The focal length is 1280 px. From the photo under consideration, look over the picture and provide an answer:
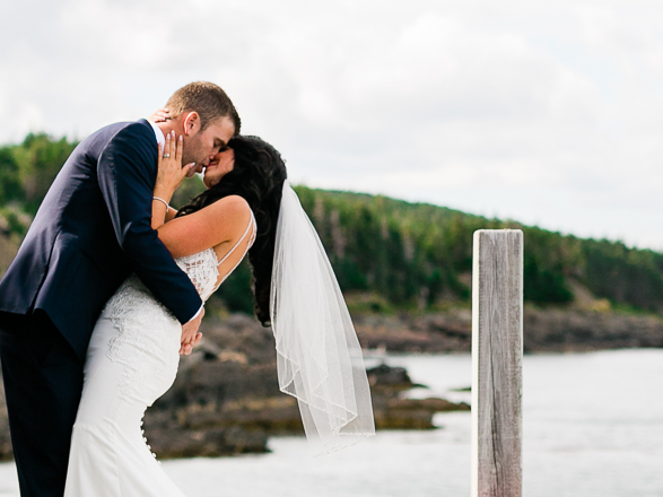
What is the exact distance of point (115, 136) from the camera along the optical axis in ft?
15.6

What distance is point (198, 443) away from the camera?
40.3 meters

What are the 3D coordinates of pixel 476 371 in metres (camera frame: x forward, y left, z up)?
(6.13, -0.66, -0.57)

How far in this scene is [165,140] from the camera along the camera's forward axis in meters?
4.97

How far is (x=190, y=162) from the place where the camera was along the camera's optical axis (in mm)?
5025

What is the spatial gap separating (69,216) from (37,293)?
0.33 metres

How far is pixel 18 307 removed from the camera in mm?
4783

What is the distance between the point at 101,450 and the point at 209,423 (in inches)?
1598

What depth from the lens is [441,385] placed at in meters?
72.2

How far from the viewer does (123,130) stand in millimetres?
4777

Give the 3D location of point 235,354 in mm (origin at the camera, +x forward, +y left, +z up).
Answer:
(52775, 3997, -4372)

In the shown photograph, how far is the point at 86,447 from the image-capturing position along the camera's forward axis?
4.72 metres

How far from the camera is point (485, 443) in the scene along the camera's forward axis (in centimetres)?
599

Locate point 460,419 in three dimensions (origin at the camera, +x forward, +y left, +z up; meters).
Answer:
(53.40, -5.14, -7.00)
